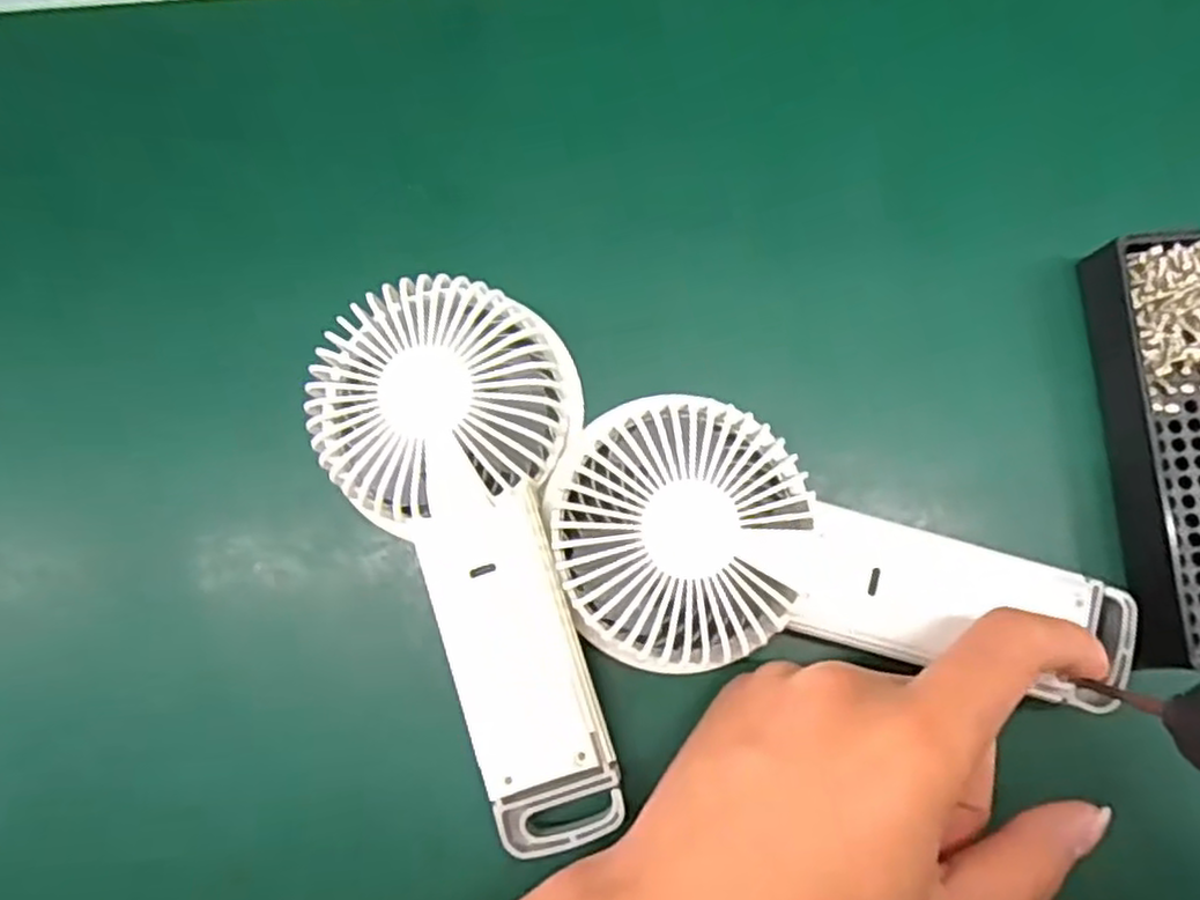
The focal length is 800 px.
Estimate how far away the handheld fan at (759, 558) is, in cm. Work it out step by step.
Endpoints: (561, 588), (1131, 599)
Actual size ≈ 17.1 cm
Size in pixels = sqrt((1131 - 561)^2 + (599 - 588)^2) = 570 px
Distance = focal length * actual size / size in pixels = 800 * 17.1 / 570 = 24.0 cm
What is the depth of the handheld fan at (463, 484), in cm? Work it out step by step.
Endpoints: (367, 292), (621, 821)
Actual size ≈ 18.8 cm
Size in pixels = sqrt((621 - 367)^2 + (821 - 292)^2) = 587 px
Distance = focal length * actual size / size in pixels = 800 * 18.8 / 587 = 25.6 cm
